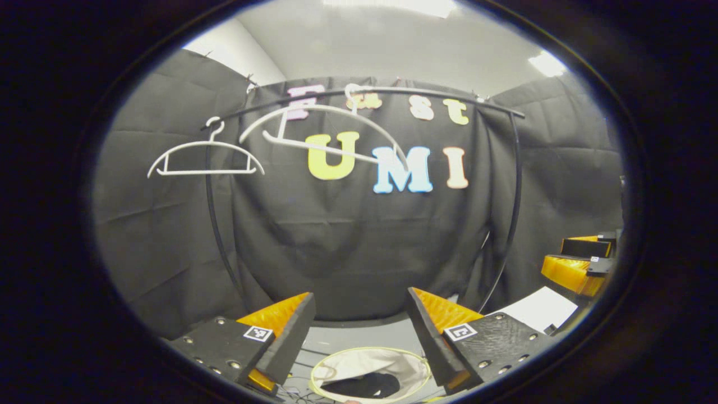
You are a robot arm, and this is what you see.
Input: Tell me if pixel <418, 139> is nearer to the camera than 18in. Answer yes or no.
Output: No
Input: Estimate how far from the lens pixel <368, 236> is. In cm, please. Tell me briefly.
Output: From the viewpoint of this photo, pixel <368, 236> is 99.3cm away.
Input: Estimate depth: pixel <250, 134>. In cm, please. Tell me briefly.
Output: The estimated depth of pixel <250, 134> from the camera is 96.8cm.
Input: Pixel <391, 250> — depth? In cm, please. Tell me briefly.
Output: The z-distance from the camera to pixel <391, 250> is 100.0cm.
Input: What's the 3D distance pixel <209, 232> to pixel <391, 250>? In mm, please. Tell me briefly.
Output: The actual distance between pixel <209, 232> and pixel <391, 250> is close to 1101mm.
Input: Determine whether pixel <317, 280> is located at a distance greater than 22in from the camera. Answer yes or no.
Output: Yes
